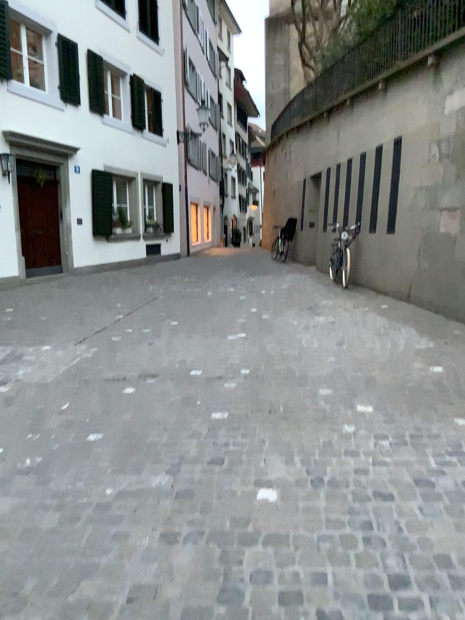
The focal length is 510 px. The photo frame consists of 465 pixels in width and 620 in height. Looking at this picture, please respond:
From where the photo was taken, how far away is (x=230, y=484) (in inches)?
101

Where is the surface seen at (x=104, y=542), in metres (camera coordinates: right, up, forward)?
(-0.53, -0.99, 2.12)

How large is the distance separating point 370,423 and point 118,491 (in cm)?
163

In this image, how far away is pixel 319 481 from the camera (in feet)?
8.40

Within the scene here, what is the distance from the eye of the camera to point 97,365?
4902 mm

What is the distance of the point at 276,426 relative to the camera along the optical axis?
3.29 meters

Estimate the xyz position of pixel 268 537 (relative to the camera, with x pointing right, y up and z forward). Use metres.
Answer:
(0.15, -0.96, 2.12)

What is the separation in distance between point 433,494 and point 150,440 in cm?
161

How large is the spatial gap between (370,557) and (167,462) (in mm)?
1235

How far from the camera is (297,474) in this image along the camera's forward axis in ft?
8.66

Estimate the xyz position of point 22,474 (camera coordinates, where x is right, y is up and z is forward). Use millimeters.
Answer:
(-1134, -928, 2785)

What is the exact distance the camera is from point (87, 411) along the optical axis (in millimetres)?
3711

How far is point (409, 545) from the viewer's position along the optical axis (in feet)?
6.69

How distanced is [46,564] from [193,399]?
1932 millimetres

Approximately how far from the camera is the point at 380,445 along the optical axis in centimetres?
296

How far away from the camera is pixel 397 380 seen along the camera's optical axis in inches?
163
